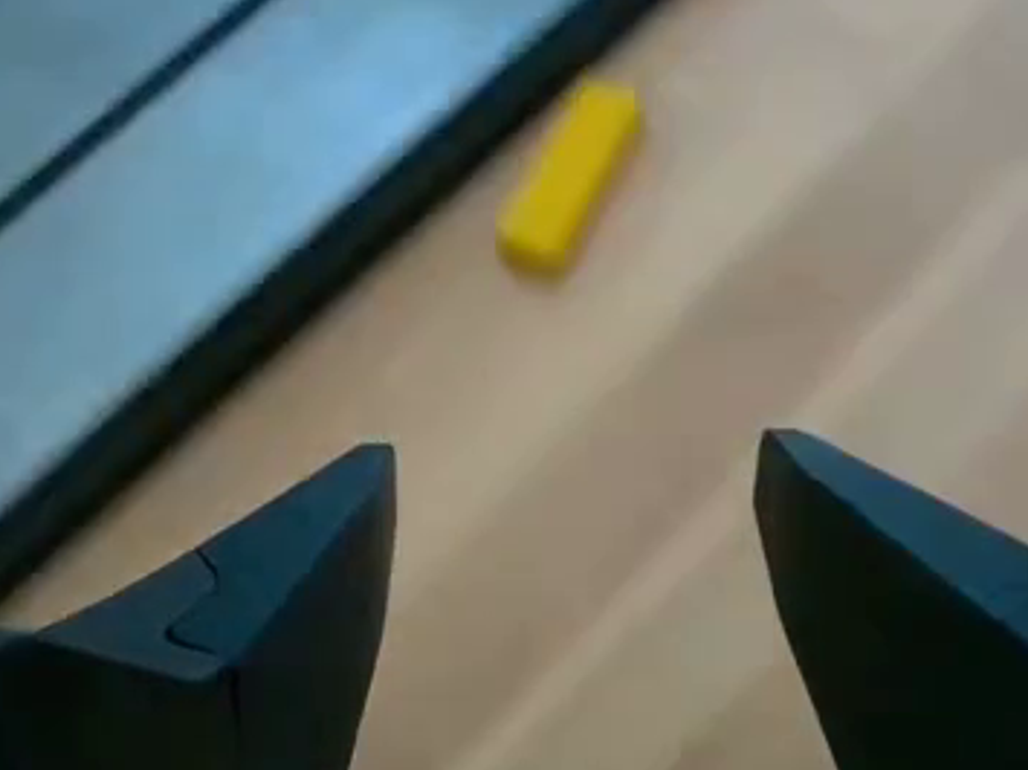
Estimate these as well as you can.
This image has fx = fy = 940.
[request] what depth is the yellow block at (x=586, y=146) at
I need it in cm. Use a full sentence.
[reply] The yellow block at (x=586, y=146) appears at a camera distance of 34.2 centimeters.
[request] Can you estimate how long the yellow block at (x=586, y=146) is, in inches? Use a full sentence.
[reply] The overall length of the yellow block at (x=586, y=146) works out to 3.1 inches.
